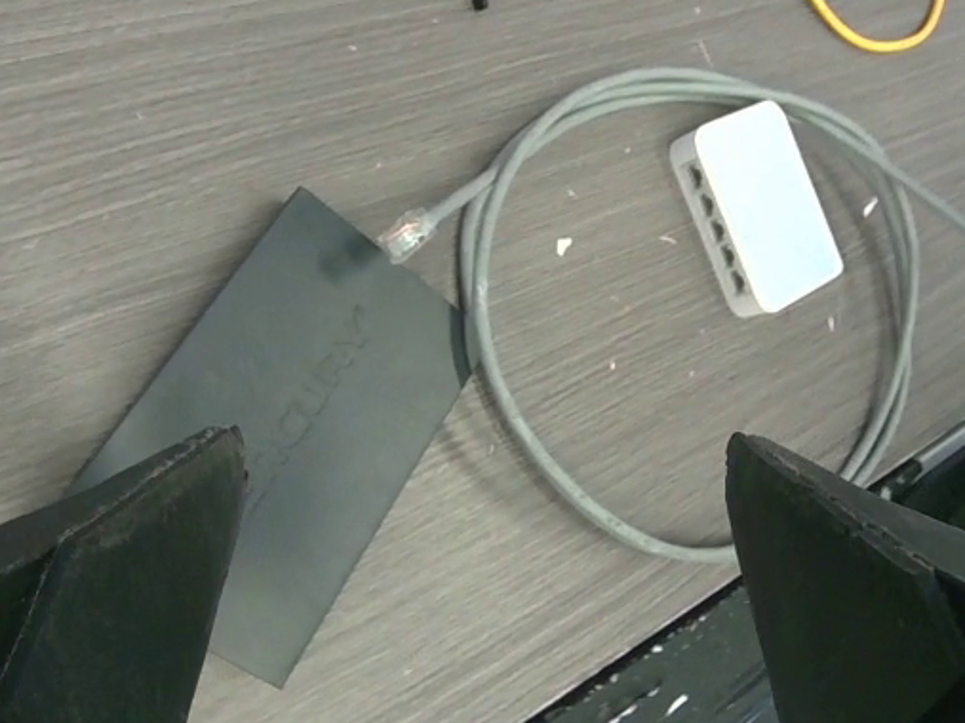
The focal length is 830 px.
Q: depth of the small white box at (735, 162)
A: 426 mm.
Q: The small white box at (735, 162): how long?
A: 104 mm.
